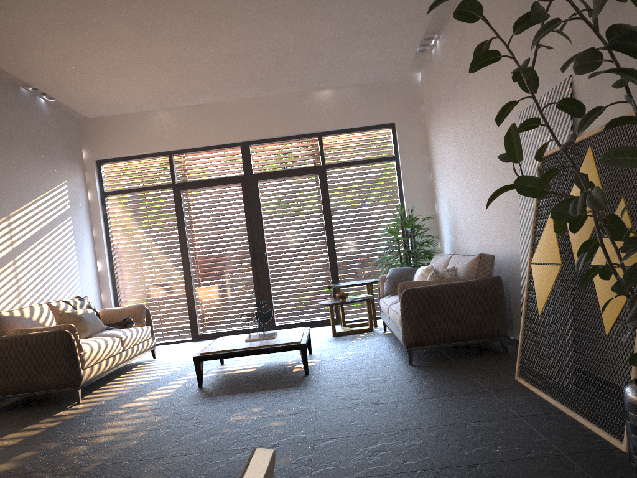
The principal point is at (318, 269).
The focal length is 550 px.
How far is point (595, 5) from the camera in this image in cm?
200

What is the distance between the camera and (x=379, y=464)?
275cm

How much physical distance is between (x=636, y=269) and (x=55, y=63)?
232 inches

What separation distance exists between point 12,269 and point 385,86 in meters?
5.54

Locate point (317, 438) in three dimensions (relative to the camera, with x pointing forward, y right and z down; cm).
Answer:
(325, -1, 100)

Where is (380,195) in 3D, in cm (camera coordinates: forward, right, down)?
(837, 94, -112)

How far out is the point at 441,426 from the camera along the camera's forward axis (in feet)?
10.5

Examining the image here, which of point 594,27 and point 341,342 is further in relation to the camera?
point 341,342

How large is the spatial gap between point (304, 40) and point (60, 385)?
4291mm

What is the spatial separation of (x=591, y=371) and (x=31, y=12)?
5080mm

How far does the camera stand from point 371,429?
3.29 m

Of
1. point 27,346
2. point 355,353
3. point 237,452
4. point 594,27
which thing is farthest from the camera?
point 355,353

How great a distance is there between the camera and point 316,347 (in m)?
6.48

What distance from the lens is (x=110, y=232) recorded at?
8.42m

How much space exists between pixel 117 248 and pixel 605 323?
7.26 meters

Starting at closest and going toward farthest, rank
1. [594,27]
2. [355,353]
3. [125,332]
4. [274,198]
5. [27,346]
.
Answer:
[594,27] < [27,346] < [355,353] < [125,332] < [274,198]

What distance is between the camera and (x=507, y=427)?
3.04 m

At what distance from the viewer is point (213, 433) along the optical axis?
360 cm

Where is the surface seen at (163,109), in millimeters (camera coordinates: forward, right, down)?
(8214, -2315, -2377)

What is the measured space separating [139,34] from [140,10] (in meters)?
0.50

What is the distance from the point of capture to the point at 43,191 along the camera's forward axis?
6.95 metres

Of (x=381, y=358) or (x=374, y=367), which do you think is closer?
(x=374, y=367)

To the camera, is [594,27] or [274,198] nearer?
[594,27]
